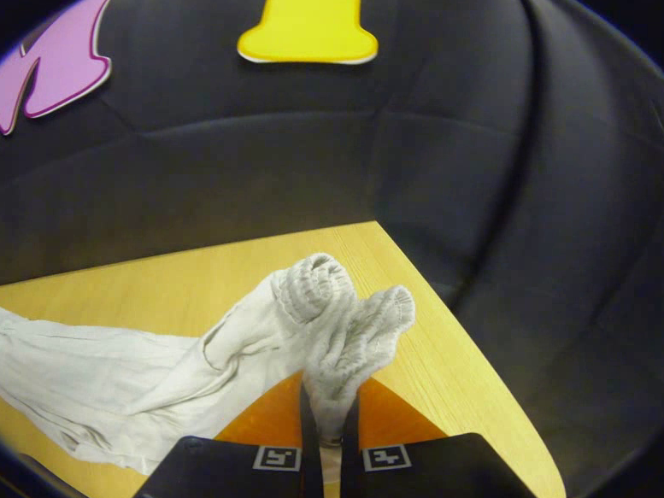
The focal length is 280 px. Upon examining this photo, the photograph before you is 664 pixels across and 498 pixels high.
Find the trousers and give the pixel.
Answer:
[97, 377]

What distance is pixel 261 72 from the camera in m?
0.24

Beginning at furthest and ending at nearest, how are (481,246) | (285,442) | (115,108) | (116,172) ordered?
(481,246) → (116,172) → (115,108) → (285,442)

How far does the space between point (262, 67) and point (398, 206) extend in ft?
1.02

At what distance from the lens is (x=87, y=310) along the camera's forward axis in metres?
0.28

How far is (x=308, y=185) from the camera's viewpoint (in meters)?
0.38

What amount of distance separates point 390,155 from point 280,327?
0.31 m

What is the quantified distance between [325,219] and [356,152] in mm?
132

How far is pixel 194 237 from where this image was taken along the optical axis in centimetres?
39.3

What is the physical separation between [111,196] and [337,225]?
0.36m

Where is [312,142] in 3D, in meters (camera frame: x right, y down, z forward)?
(-0.024, -0.158, 0.332)

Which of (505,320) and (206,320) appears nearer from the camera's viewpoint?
(206,320)

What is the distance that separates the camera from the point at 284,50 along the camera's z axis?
225mm

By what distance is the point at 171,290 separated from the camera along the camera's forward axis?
1.032 feet

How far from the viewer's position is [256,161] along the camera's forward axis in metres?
0.33

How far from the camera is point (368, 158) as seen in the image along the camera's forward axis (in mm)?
371

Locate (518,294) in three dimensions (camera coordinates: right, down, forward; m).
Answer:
(0.330, 0.087, 0.399)

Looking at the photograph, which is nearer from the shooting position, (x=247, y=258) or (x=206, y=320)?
(x=206, y=320)
